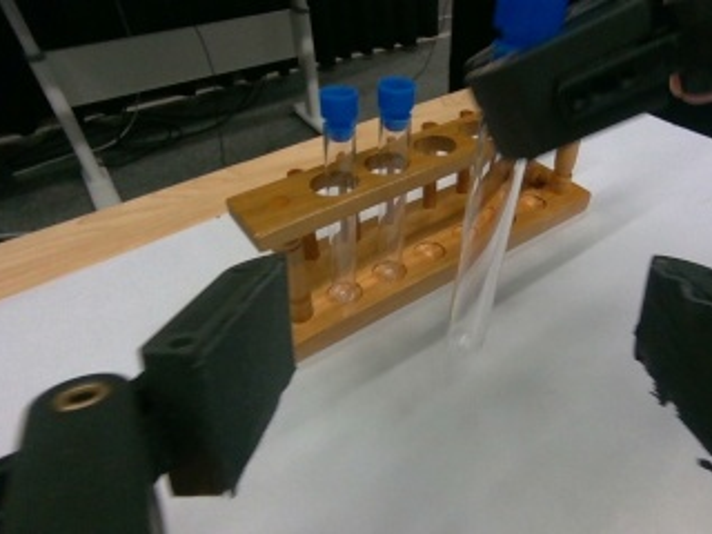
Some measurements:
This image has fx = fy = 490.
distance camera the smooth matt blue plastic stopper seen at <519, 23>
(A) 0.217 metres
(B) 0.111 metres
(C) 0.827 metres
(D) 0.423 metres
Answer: B
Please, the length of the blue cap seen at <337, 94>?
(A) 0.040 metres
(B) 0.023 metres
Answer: B
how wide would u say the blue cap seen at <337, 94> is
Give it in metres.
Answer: 0.015 metres
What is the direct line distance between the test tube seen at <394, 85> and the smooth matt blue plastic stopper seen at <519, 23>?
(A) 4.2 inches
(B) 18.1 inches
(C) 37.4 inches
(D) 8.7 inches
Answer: A
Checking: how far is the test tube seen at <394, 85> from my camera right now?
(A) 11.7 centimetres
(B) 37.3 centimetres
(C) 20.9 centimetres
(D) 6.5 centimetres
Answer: C
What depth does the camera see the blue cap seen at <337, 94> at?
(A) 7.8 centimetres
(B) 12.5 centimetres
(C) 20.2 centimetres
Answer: C
